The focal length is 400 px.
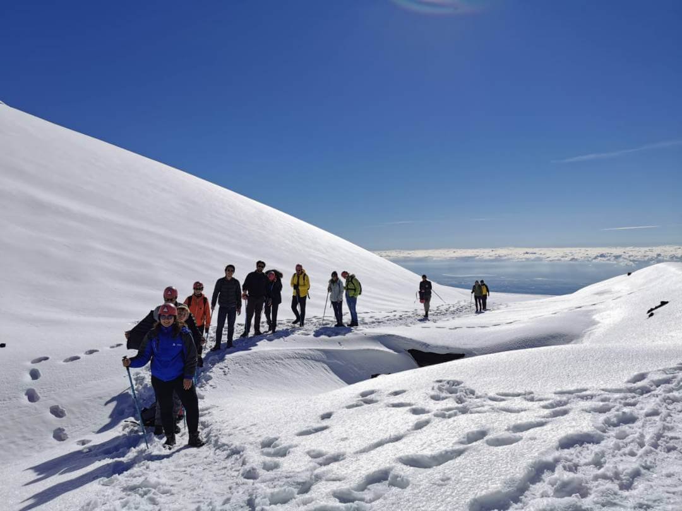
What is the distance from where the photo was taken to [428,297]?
61.4 feet

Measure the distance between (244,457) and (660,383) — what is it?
503 centimetres

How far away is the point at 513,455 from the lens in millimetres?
3584

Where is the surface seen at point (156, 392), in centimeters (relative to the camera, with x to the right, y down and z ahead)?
(-248, 185, 542)

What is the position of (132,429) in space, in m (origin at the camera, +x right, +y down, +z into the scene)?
(-3.24, 2.70, 6.25)

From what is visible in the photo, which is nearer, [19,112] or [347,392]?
[347,392]

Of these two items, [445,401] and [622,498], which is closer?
[622,498]

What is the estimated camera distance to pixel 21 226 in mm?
17125

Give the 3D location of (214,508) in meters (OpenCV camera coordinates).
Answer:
(-1.18, 2.36, 3.75)

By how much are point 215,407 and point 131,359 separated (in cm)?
207

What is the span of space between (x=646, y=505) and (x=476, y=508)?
1.12m

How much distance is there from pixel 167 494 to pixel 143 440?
198 centimetres

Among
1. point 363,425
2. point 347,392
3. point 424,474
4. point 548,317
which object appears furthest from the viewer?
point 548,317

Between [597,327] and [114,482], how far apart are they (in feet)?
38.3

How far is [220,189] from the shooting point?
39875mm

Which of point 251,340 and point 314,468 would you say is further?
point 251,340

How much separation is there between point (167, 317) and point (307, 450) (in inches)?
94.5

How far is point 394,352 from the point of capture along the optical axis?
11.3 metres

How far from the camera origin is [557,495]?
304cm

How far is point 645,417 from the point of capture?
13.3 feet

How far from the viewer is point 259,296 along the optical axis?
11.1 m

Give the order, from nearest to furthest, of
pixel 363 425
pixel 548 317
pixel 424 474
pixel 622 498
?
pixel 622 498 < pixel 424 474 < pixel 363 425 < pixel 548 317

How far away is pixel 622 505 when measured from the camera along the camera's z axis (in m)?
2.80
